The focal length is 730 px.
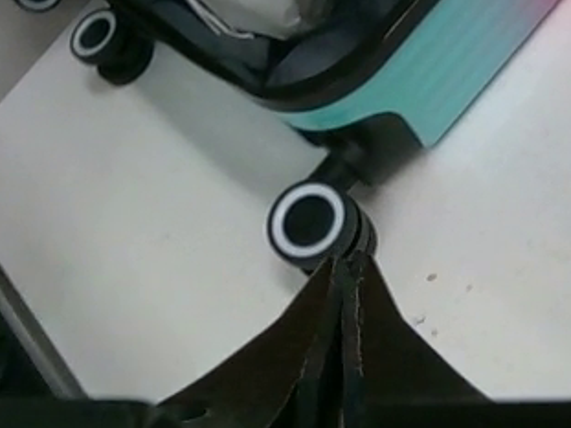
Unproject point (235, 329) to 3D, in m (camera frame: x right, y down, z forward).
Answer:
(-0.031, 0.074, 0.481)

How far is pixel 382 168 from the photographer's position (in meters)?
0.446

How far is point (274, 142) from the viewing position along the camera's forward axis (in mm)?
538

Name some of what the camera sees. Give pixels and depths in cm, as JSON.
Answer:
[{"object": "pink-turquoise shell", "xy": [520, 8], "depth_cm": 42.3}, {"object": "black-and-white wheel", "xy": [309, 221], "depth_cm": 42.3}]

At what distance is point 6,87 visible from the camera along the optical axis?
808 millimetres

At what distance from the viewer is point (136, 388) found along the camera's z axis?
50.5 cm

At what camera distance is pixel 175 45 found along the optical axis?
0.453m

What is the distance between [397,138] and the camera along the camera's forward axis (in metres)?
0.428

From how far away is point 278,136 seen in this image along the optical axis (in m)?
0.539

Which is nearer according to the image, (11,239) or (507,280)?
(507,280)

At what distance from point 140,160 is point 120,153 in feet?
0.094

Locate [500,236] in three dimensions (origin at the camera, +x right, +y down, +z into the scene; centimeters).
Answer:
(12.3, 1.3, 40.6)

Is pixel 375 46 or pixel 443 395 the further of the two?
pixel 375 46

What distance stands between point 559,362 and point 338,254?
0.438 ft

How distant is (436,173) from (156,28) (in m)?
0.202

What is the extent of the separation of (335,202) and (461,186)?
8.1 centimetres

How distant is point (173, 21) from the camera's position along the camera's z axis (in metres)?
0.514

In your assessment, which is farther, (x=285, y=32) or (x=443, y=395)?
(x=285, y=32)
